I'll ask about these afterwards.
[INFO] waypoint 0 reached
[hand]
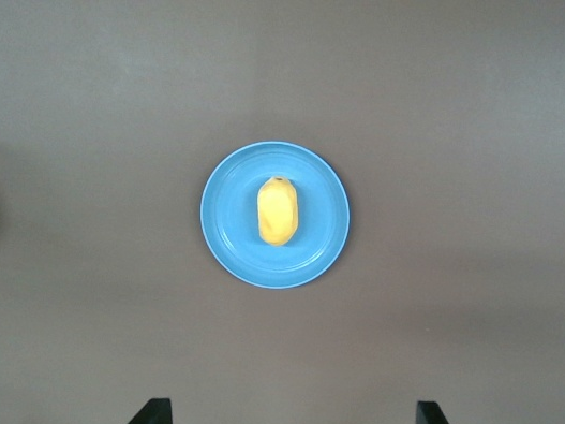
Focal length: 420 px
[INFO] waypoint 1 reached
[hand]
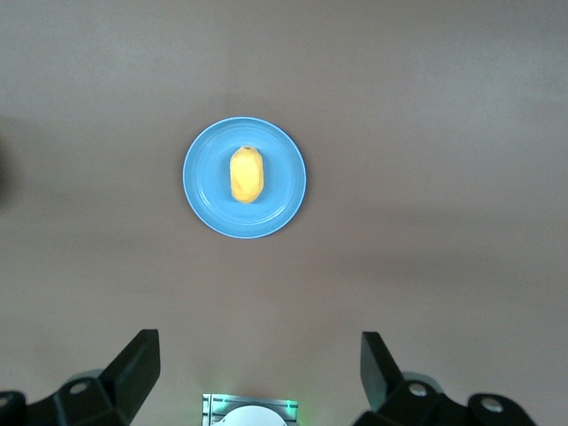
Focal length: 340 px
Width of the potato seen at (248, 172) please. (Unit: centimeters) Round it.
Around 5 centimetres, I'd say.
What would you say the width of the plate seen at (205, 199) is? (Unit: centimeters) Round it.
I'd say 20 centimetres.
